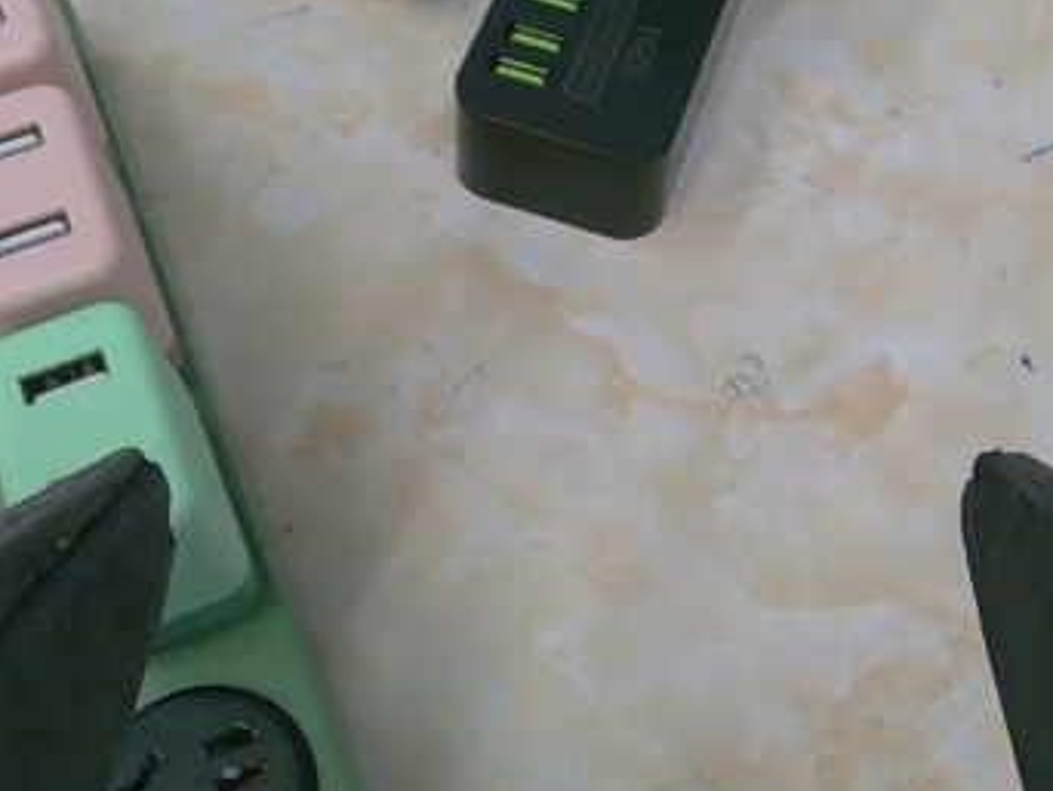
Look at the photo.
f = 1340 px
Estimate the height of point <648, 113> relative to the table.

Roughly 1.2 in.

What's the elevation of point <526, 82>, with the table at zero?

Roughly 1.1 in.

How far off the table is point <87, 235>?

Roughly 3.0 in.

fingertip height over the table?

Roughly 4.6 in.

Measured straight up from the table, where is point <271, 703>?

Roughly 1.2 in.

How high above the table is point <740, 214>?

Roughly 0.0 in.

